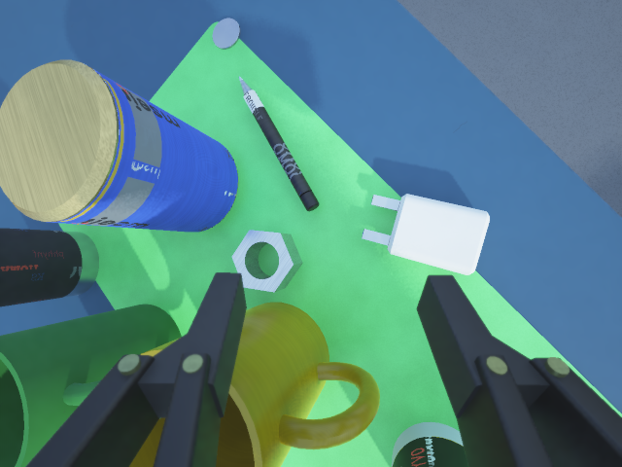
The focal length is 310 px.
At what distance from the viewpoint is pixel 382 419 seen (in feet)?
0.643

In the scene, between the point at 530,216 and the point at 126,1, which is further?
the point at 126,1

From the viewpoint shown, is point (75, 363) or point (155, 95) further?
point (155, 95)

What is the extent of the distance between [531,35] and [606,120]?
0.342m

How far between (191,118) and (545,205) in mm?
252

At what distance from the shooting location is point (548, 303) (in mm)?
175

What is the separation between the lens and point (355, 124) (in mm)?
210

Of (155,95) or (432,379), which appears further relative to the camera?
(155,95)

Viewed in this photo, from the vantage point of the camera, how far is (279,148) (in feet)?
0.698

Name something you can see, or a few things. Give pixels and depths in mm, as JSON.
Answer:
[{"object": "coin", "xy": [226, 33], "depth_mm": 237}, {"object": "pen", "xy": [279, 148], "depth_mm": 213}, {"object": "nut", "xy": [252, 266], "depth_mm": 213}, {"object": "can", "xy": [108, 156], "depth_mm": 128}, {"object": "charger", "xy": [433, 233], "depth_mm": 172}, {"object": "mug", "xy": [280, 391], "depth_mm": 131}]

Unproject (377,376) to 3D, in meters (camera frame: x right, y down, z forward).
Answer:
(0.043, 0.092, 0.198)

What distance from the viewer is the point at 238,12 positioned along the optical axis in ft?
0.786

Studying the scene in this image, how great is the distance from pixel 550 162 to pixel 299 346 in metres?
0.178

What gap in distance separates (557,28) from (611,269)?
1.163m

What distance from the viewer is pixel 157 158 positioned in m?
0.151

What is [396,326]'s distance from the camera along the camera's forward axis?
0.644 feet

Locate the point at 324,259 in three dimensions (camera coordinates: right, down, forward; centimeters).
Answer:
(0.9, 1.8, 21.1)

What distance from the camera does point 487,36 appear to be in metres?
0.991
